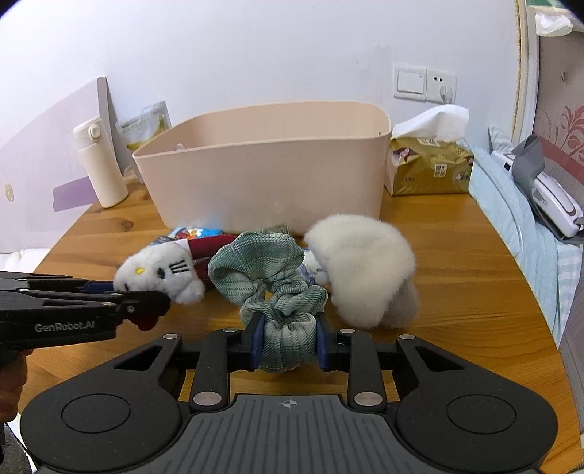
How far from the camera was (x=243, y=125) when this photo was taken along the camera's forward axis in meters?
0.40

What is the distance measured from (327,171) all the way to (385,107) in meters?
0.50

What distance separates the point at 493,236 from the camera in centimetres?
27.4

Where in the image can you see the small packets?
(199, 233)

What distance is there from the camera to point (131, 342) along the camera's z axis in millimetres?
220

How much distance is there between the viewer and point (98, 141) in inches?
14.53

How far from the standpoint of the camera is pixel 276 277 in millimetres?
151

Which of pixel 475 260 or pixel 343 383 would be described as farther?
pixel 475 260

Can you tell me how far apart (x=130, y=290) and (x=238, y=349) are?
0.13 m

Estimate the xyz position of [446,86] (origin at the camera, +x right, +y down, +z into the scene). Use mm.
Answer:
(398, -429, 502)

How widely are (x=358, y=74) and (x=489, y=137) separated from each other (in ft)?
1.37

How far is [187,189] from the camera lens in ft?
0.89

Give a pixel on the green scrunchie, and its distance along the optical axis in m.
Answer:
(272,277), 0.151 m

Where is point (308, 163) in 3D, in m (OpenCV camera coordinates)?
(0.017, -0.082, 0.228)

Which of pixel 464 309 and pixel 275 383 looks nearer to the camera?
pixel 275 383

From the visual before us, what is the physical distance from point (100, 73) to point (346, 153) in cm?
82.8

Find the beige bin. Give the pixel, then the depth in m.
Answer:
(277, 171), 0.239 m

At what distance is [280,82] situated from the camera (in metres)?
0.57

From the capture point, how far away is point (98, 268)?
31.2 centimetres

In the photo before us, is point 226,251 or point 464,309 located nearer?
point 226,251
